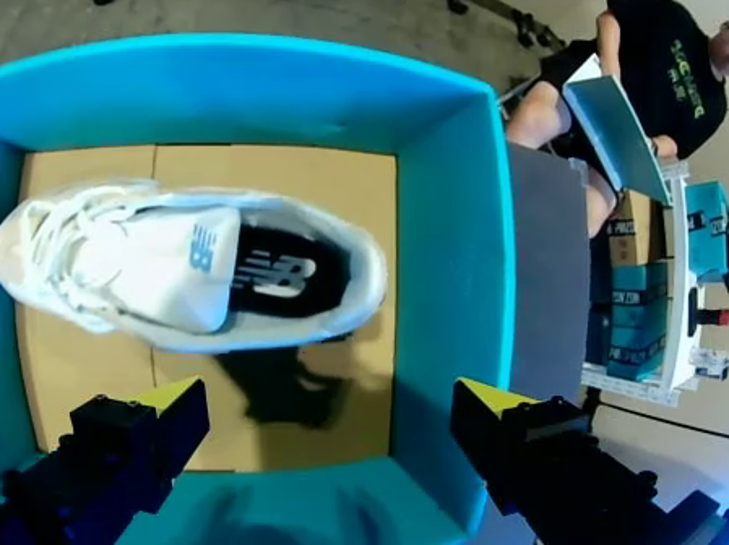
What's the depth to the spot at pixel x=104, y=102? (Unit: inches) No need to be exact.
~6 in
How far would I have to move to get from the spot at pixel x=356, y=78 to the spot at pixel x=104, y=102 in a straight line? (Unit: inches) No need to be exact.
~6 in
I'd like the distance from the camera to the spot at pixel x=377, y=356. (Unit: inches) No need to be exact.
~12 in
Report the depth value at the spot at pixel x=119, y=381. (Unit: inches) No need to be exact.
~9 in
